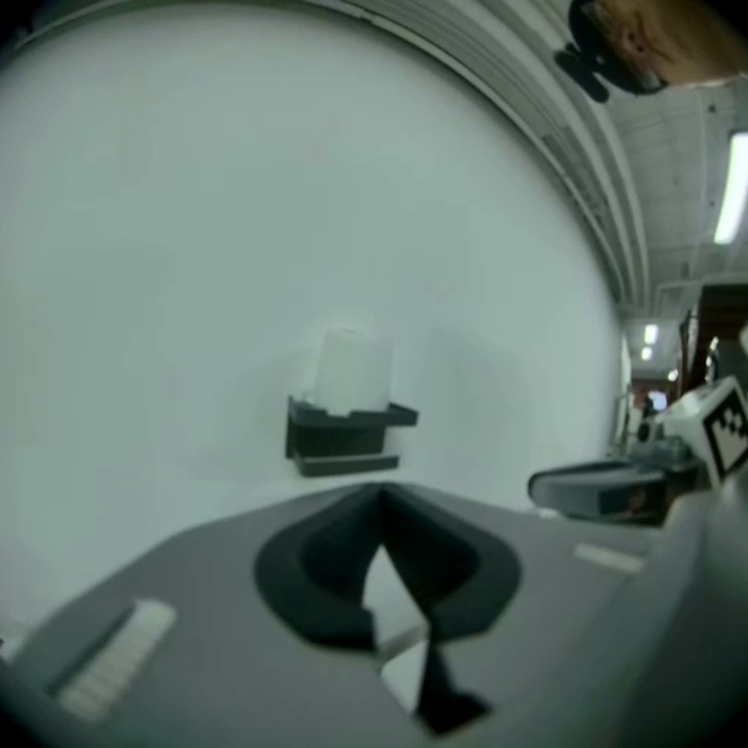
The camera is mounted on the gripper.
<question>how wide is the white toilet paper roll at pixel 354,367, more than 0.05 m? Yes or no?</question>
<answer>Yes.</answer>
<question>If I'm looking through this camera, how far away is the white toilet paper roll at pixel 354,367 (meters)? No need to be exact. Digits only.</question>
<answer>0.26</answer>
